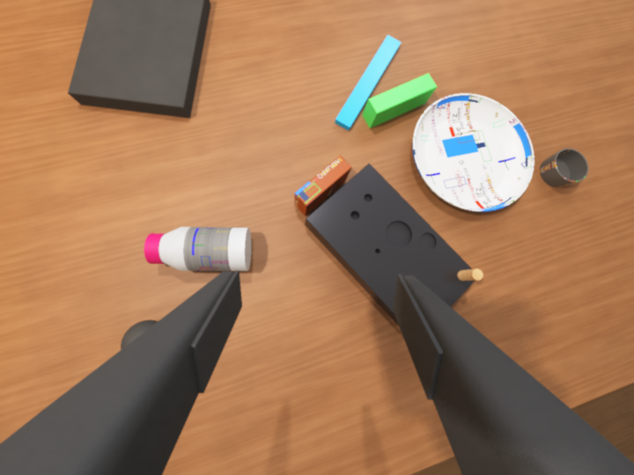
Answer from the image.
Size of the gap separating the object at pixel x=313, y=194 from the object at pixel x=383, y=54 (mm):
55
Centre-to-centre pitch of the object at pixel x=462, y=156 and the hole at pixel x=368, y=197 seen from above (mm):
146
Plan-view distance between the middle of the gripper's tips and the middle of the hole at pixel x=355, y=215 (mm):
93
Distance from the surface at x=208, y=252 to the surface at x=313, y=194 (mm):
114
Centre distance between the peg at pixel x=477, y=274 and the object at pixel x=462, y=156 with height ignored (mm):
149
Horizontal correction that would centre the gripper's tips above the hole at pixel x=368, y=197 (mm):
117
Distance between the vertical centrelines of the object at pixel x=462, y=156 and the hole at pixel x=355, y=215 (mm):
168
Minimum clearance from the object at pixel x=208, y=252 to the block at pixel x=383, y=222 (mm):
58
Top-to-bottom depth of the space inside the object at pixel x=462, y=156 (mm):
17
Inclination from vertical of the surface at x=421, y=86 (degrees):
90
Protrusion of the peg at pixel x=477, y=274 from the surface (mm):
25
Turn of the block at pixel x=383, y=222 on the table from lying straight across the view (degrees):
47
